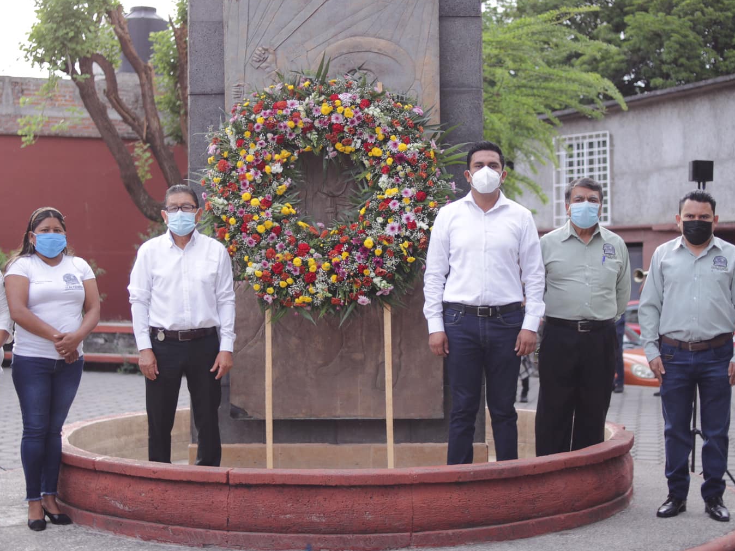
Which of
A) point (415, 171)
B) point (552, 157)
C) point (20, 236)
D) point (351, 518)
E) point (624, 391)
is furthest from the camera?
point (20, 236)

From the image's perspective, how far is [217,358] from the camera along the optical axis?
5745 millimetres

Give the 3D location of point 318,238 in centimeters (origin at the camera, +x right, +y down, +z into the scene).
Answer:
(-30, -23, 633)

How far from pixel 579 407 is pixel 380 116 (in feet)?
7.04

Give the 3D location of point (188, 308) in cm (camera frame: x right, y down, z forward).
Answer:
(-101, 18, 569)

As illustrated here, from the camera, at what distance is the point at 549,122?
950 inches

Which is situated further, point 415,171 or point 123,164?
point 123,164

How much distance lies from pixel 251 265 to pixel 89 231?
1569 centimetres

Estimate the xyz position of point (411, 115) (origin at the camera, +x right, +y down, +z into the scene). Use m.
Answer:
(0.28, -1.02, 6.45)

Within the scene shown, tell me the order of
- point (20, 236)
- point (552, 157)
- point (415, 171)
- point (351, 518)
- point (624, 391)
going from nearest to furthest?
1. point (351, 518)
2. point (415, 171)
3. point (624, 391)
4. point (552, 157)
5. point (20, 236)

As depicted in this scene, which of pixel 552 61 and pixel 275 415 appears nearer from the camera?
pixel 275 415

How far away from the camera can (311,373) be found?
22.3 feet

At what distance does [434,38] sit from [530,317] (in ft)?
7.23

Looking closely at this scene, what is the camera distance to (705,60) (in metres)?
26.8

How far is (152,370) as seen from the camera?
566cm

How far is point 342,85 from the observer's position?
6.47 metres

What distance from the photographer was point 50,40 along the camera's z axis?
17312mm

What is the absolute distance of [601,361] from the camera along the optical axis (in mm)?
5898

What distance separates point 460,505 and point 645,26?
24.0 meters

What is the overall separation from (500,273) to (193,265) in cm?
173

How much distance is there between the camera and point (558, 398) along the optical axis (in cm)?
594

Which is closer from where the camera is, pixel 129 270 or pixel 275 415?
pixel 275 415

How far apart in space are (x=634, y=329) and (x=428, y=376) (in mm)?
10625
